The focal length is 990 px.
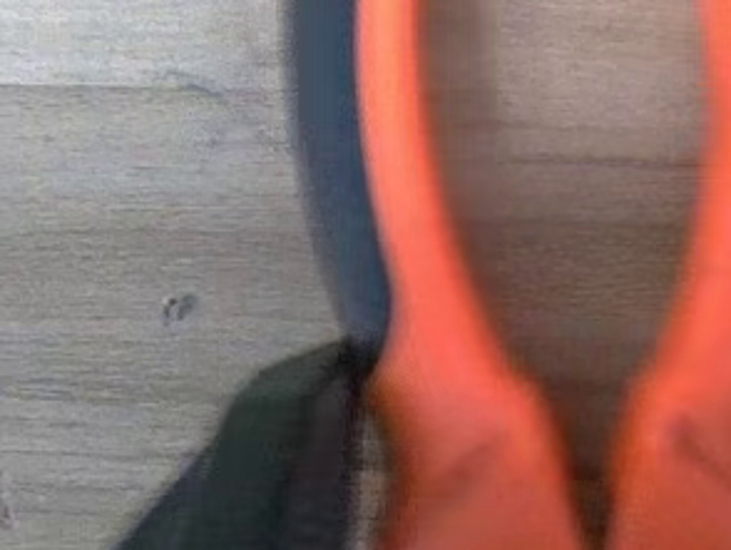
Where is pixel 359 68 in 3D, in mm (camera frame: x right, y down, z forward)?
(0, -19, 92)

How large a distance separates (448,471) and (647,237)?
34mm

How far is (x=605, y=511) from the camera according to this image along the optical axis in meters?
0.106

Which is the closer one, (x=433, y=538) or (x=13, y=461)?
(x=433, y=538)

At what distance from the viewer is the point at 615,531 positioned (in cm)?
9.1

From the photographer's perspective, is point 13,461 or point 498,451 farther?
point 13,461

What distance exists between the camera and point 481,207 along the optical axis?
0.106 m

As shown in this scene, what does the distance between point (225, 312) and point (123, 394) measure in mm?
16

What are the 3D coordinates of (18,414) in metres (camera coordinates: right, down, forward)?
(-0.040, 0.016, 0.121)

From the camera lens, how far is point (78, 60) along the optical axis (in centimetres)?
11.1

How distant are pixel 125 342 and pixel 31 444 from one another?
1.8 centimetres

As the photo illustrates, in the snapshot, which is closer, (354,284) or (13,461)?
(354,284)

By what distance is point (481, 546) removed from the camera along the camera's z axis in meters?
0.093

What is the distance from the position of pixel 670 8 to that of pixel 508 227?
0.095 ft

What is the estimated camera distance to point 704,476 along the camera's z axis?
87mm

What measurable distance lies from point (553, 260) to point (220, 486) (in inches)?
1.85

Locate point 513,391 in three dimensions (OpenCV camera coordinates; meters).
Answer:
(0.014, 0.011, 0.091)

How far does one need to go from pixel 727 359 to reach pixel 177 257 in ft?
0.201

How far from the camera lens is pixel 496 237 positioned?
0.107 metres

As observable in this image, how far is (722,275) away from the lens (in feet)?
0.286

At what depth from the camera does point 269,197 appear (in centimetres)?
11.1
